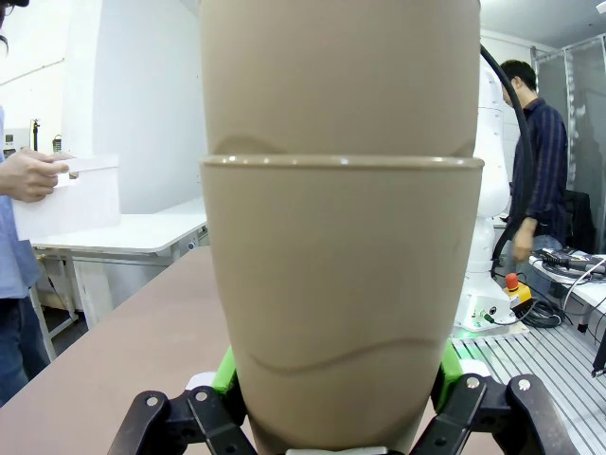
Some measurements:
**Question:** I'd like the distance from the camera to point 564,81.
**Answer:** 2852 mm

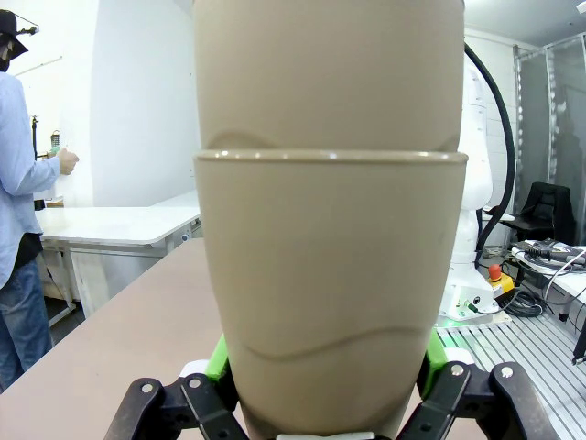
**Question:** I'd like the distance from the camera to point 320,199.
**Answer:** 64 mm

